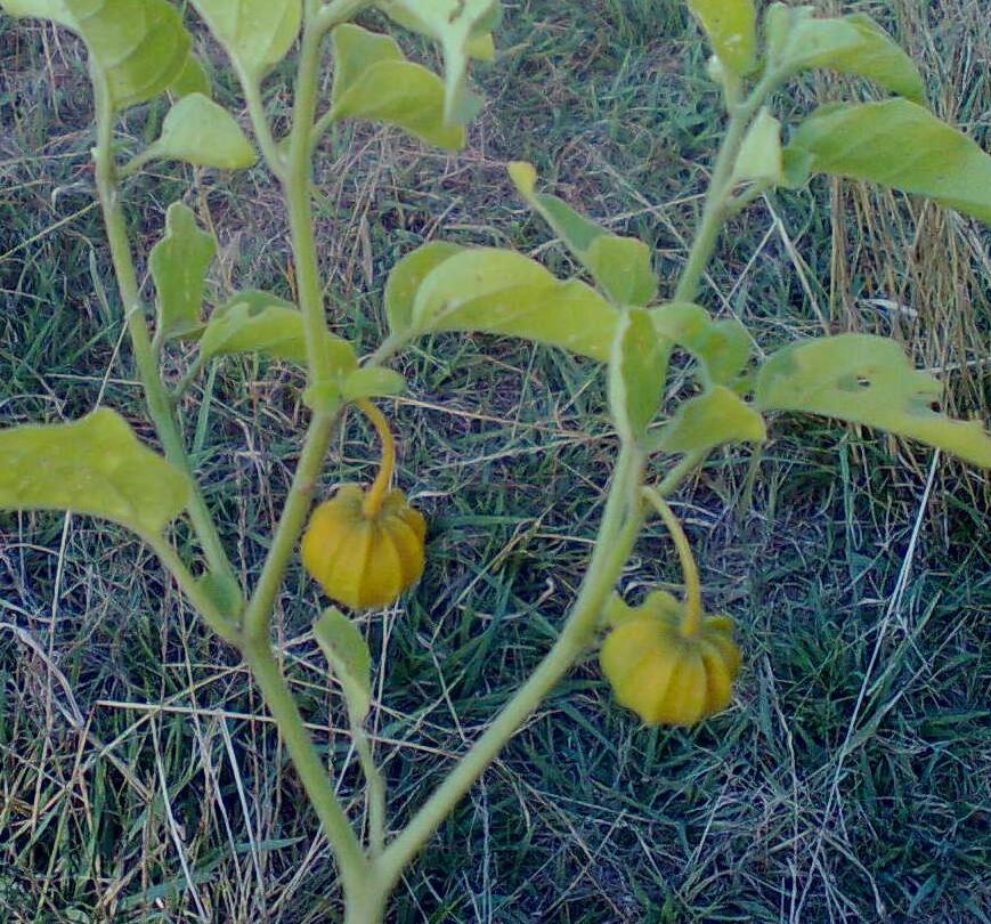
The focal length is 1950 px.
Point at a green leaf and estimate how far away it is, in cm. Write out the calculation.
Location: (514, 302)
Edge pixels: (421, 284), (615, 323)
Size in the image = √((615 − 421)² + (323 − 284)²) = 198 px
True size ≈ 4.1 cm
Distance = focal length × true size / size in the image = 1950 × 4.1 / 198 = 40.4 cm
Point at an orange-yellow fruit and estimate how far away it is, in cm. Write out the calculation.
Location: (671, 663)
Edge pixels: (602, 643), (732, 682)
Size in the image = √((732 − 602)² + (682 − 643)²) = 136 px
True size ≈ 3.1 cm
Distance = focal length × true size / size in the image = 1950 × 3.1 / 136 = 44.4 cm
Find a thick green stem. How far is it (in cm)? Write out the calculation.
Location: (143, 333)
Edge pixels: (92, 73), (211, 570)
Size in the image = √((211 − 92)² + (570 − 73)²) = 511 px
True size ≈ 11.9 cm
Distance = focal length × true size / size in the image = 1950 × 11.9 / 511 = 45.4 cm
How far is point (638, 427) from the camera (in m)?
0.407
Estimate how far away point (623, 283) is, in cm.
42.0
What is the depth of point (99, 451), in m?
0.413
